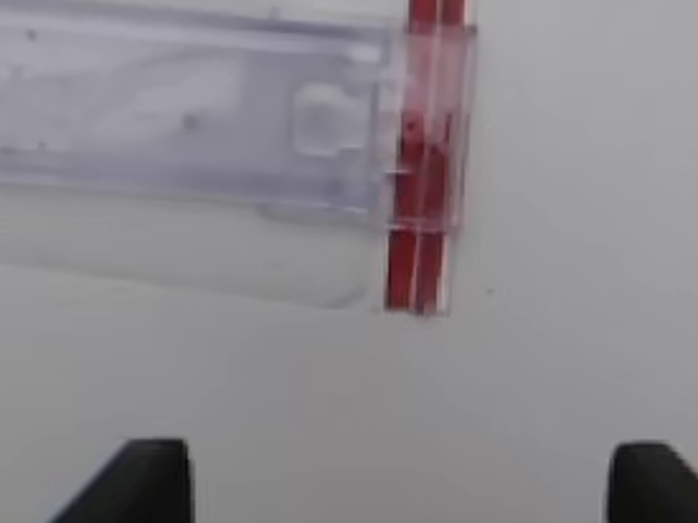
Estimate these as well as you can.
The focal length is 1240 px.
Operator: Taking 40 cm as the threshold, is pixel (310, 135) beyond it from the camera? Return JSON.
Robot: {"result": false}
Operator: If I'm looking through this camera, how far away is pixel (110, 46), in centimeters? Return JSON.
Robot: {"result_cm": 22.3}
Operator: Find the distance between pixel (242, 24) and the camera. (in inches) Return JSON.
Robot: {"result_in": 8.8}
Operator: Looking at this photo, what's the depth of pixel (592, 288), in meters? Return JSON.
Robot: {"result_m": 0.235}
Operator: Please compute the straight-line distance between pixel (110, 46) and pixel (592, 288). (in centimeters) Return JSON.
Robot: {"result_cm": 10.0}
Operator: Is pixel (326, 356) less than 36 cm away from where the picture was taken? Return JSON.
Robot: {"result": true}
